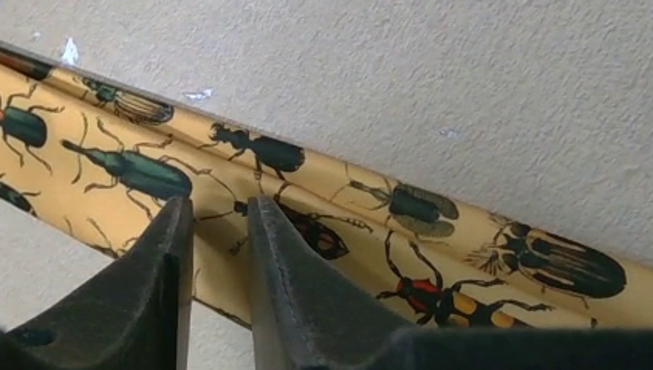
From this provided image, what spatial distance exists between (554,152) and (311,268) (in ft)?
0.198

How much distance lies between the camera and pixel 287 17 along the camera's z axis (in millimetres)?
143

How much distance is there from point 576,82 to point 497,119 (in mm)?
15

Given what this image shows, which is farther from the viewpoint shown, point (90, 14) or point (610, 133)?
point (90, 14)

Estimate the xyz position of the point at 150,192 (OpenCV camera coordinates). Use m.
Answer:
(-0.041, 0.002, 0.153)

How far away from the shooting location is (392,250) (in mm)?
141

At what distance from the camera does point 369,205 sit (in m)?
0.144

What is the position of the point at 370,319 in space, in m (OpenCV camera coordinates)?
(0.005, 0.016, 0.084)

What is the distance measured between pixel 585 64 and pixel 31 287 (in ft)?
0.482

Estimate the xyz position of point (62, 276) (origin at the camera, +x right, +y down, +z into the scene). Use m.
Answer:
(-0.071, 0.025, 0.175)

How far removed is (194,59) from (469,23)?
0.060m

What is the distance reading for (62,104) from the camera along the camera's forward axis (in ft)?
0.505

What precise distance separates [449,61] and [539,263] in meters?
0.043

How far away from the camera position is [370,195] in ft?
0.471

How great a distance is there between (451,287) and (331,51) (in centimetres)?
5.4

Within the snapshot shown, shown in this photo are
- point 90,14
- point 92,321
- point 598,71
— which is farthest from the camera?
point 90,14

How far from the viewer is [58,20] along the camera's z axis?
157mm

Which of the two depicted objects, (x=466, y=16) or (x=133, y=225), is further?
(x=133, y=225)

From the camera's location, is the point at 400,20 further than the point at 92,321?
Yes

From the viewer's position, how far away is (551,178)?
0.138m

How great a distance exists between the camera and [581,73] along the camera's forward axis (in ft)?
0.432

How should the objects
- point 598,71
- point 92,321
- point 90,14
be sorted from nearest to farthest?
1. point 92,321
2. point 598,71
3. point 90,14

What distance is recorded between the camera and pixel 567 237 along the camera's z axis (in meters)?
0.139
